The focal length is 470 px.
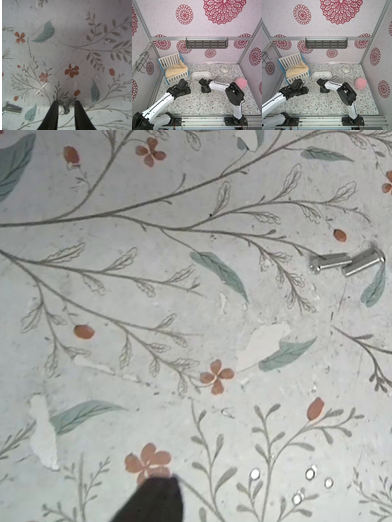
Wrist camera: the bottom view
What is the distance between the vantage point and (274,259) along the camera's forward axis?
23.0 centimetres

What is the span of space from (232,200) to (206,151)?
0.025 m

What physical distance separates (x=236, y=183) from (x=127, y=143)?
5.1 centimetres

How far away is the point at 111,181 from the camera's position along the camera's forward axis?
0.708ft

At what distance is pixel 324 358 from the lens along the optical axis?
0.240m

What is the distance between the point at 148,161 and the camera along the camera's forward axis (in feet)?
0.711

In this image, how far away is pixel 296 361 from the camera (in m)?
0.238

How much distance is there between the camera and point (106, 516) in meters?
0.236

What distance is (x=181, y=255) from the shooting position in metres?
0.224

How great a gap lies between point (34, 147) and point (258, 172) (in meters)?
0.095

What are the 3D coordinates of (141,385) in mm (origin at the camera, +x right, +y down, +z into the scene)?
(-22, 23, 230)

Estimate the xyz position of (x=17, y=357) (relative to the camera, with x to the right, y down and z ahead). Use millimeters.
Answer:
(-69, 9, 223)

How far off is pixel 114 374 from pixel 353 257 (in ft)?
0.407

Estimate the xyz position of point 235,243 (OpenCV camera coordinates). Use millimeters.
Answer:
(19, -37, 227)

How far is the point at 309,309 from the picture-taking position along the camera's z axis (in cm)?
23.5

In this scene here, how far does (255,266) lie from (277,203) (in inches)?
1.22

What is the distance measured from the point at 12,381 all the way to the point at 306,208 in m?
0.145

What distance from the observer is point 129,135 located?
214 mm
